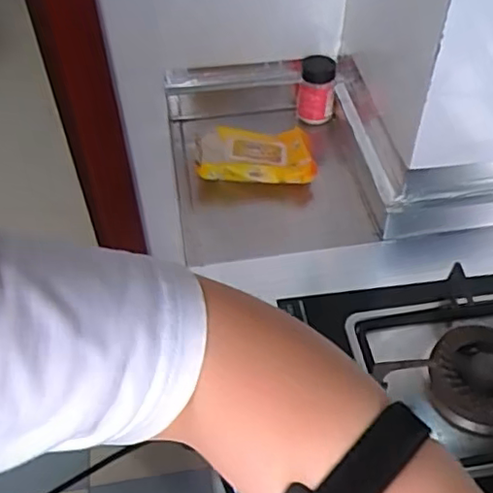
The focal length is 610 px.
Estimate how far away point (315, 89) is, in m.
0.98
